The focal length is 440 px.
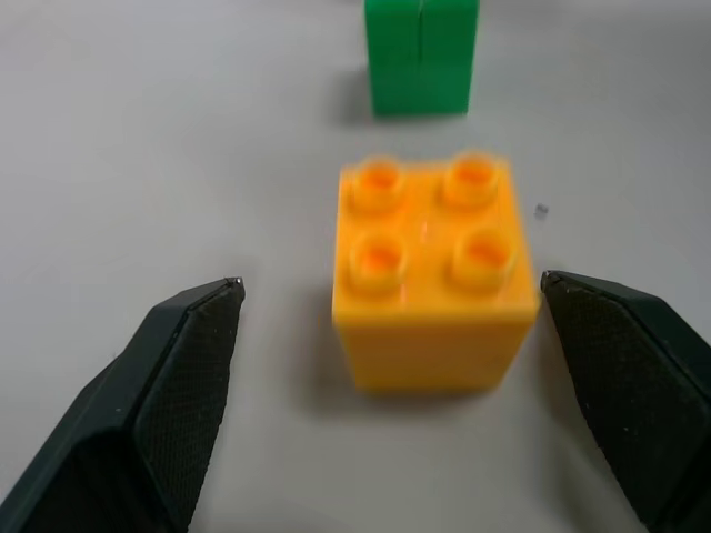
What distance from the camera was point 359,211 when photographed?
3.25 inches

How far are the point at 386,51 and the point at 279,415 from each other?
0.326 ft

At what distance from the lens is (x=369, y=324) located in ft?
0.234

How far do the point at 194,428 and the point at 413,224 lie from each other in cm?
5.1

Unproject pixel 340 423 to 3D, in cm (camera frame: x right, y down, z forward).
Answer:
(-0.3, 3.2, 9.0)

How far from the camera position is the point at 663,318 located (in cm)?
6.8

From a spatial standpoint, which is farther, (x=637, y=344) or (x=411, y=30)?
(x=411, y=30)

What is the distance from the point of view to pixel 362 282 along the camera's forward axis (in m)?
0.071

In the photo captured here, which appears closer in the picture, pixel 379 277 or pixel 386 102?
pixel 379 277

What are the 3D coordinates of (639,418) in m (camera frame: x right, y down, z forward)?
(0.044, 0.023, 0.066)

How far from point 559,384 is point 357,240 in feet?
0.174

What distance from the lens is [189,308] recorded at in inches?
2.97

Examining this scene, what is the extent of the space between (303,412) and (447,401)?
0.030 metres

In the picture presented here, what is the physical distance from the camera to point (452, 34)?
117 millimetres

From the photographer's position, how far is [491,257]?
0.072m

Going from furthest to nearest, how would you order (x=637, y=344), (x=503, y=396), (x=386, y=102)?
1. (x=386, y=102)
2. (x=503, y=396)
3. (x=637, y=344)

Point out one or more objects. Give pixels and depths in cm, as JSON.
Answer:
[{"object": "orange-yellow cube", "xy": [431, 277], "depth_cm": 7.3}]

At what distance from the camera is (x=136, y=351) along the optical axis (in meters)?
0.065
